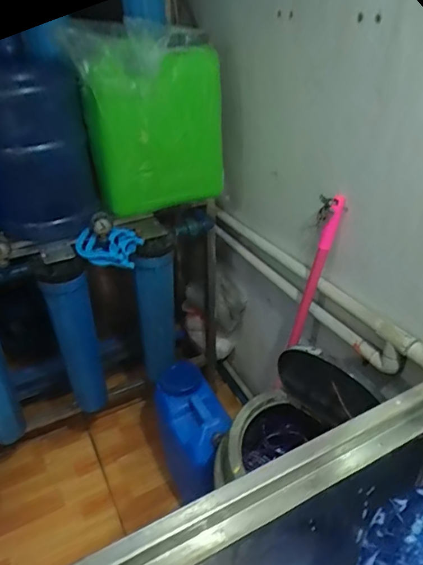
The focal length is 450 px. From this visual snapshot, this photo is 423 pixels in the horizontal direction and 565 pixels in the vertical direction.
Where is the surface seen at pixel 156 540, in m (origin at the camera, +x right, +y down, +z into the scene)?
(-0.061, 0.288, 0.504)

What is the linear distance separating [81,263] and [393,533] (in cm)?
88.6

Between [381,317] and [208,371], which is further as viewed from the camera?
[208,371]

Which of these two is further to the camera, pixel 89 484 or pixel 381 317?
pixel 89 484

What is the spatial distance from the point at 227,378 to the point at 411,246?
1.10 metres

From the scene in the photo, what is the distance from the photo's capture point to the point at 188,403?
128.3 centimetres

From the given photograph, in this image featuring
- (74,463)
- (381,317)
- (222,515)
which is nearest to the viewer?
(222,515)

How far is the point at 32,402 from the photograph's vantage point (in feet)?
5.81

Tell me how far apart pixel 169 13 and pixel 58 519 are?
160.8 centimetres

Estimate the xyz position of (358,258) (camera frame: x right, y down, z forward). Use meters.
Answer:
(0.338, -0.056, 1.039)

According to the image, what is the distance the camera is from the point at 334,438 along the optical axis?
60.7cm

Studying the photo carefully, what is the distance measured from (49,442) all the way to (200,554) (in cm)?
128.6

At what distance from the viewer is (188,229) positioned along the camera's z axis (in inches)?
50.78

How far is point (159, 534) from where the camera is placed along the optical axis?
50.9cm

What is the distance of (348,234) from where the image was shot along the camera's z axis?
1.04 metres

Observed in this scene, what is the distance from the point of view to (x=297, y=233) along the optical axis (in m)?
1.47

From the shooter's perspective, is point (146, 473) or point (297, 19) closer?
point (297, 19)

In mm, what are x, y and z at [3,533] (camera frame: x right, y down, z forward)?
(-643, 774, 1390)

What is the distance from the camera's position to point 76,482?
1520 mm

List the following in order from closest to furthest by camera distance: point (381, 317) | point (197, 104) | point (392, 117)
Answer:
point (392, 117) → point (381, 317) → point (197, 104)

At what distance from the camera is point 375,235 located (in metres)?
0.98

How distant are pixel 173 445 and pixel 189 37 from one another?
44.18 inches

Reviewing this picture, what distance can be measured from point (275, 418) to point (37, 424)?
92.2cm
